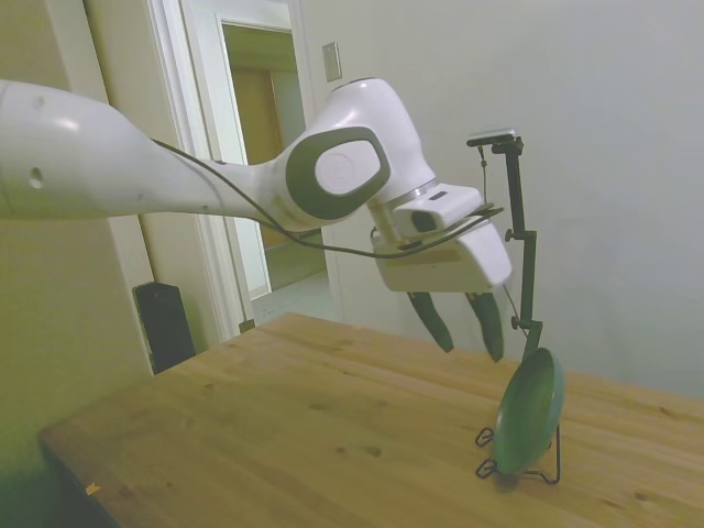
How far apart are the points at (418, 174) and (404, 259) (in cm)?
11.7
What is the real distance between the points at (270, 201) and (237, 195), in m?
0.045
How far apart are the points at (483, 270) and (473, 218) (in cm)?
5.5
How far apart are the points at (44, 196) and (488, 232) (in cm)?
39.2
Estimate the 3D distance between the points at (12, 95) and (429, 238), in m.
0.375
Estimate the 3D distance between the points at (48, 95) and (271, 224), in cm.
25.5
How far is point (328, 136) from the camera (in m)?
0.420
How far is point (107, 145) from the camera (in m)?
0.345
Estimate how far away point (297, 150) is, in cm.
41.7
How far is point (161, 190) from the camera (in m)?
0.433
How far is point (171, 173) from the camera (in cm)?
45.0
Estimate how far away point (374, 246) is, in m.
0.580
